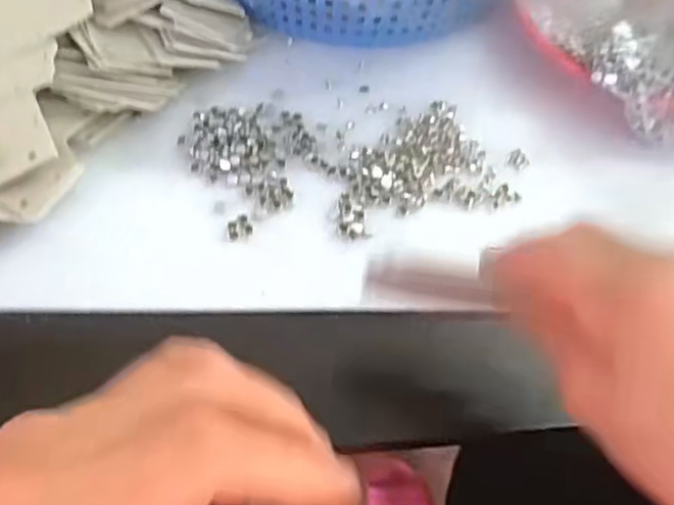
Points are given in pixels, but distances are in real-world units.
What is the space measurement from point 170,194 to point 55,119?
84mm

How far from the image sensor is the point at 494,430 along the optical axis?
372 mm

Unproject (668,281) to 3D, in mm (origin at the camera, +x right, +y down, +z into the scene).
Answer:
(108, 9, 236)

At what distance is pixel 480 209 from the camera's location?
1.315ft

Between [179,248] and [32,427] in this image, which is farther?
[179,248]

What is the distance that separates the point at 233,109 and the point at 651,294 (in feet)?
0.90

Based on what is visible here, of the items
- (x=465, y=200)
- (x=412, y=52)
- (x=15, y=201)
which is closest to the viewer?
(x=15, y=201)

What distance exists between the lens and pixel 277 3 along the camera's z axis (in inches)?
17.03

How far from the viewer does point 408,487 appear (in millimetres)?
1000

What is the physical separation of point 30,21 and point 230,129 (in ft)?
0.44

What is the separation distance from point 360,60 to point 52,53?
19.6cm

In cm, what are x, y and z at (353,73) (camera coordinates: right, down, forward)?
(1.0, -11.9, 45.4)

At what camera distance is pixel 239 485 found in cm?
17.1

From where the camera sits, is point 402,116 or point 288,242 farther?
point 402,116

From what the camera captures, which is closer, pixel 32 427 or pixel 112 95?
pixel 32 427

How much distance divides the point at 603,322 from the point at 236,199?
22.1 centimetres

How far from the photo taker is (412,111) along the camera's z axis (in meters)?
0.44

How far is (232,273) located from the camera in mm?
370

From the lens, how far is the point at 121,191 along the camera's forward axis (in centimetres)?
38.4

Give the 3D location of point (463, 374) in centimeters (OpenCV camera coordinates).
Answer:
(6.6, 6.5, 37.9)

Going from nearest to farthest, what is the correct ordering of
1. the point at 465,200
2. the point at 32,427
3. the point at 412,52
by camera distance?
the point at 32,427, the point at 465,200, the point at 412,52

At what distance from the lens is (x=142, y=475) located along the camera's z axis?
162mm

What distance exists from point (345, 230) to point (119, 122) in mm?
156
